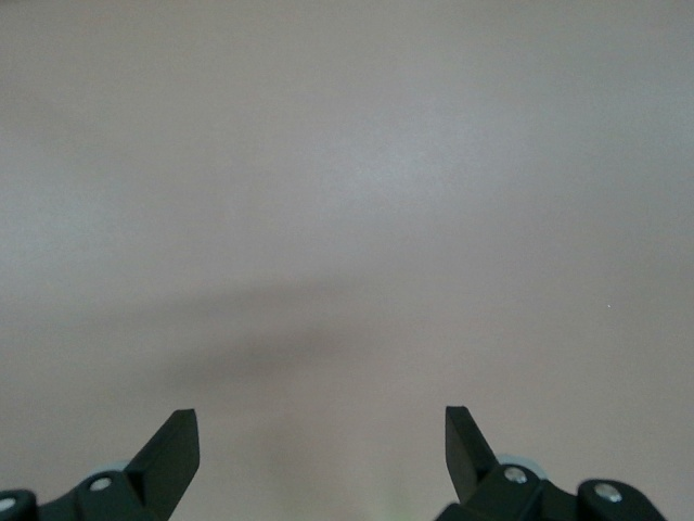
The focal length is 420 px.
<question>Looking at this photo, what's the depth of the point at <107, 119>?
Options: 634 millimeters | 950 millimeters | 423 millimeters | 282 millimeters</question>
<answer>634 millimeters</answer>
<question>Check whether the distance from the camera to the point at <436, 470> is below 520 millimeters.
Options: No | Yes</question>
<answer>No</answer>
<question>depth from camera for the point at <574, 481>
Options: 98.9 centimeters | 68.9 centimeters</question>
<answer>68.9 centimeters</answer>
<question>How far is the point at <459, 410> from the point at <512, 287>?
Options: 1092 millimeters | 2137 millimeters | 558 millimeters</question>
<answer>558 millimeters</answer>
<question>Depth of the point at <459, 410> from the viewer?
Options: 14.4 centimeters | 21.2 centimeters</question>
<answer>14.4 centimeters</answer>
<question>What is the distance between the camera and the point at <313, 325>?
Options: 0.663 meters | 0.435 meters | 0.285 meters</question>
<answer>0.663 meters</answer>
